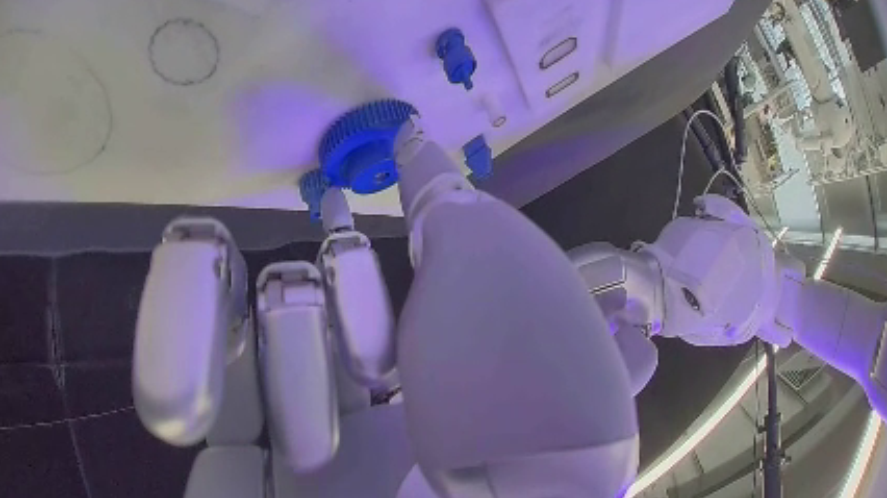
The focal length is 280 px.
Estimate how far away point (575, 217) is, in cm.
61.8
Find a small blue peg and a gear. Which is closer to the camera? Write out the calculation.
Small blue peg: at (459, 57), depth ≈ 10.7 cm
Gear: at (365, 142), depth ≈ 13.7 cm
Compare the depths: 10.7 < 13.7
Answer: small blue peg
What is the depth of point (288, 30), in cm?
7.9
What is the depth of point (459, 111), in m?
0.170
